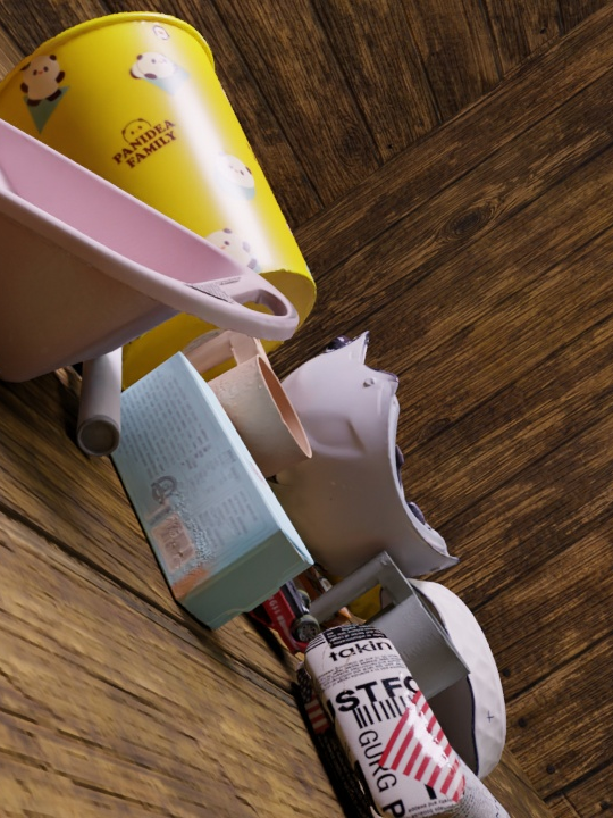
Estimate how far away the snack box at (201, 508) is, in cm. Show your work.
Endpoints: (129, 387), (258, 606)
Real size ~ 16.0 cm
Size in the image = sqrt((258 - 129)**2 + (606 - 387)**2) = 254 px
Focal length ~ 1040 px
Distance from the camera = focal length * real size / size in the image = 1040 * 16.0 / 254 = 65.5 cm
